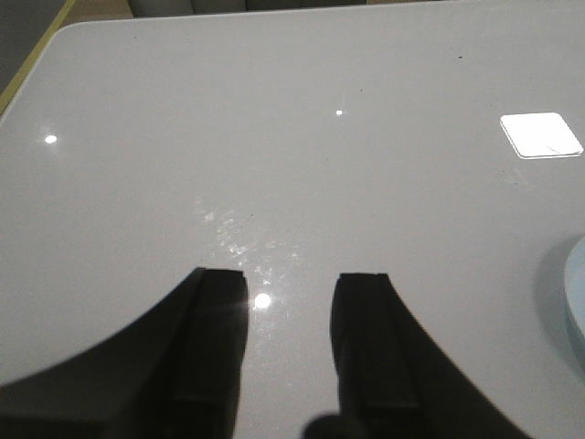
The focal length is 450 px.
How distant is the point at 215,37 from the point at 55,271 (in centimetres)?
44.6

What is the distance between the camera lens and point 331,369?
0.346 metres

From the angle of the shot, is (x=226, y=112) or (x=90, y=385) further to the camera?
(x=226, y=112)

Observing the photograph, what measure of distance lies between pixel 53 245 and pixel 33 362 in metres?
0.119

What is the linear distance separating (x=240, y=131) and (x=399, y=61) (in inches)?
10.35

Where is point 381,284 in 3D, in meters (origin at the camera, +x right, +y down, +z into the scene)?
(0.022, 0.021, 0.111)

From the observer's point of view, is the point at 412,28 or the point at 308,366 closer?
the point at 308,366

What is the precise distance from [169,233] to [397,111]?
0.317 meters

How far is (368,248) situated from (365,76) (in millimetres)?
298

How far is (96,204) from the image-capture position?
47.3 centimetres

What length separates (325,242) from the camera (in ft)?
1.404

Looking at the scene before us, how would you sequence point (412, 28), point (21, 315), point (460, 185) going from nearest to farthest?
point (21, 315)
point (460, 185)
point (412, 28)

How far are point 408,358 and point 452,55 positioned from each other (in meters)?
0.650

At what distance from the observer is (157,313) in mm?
93

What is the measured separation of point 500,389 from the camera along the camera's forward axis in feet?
1.091

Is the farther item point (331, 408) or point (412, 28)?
point (412, 28)

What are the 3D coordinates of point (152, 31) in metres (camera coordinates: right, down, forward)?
(-0.229, -0.272, 0.732)

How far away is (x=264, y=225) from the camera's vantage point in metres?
0.446

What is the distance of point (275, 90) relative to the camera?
0.609 metres

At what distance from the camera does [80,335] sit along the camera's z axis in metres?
0.372

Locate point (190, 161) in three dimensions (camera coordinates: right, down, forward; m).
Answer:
(-0.118, -0.043, 0.515)

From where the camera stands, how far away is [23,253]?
0.431 meters

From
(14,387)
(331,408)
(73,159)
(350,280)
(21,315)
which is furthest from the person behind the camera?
(73,159)
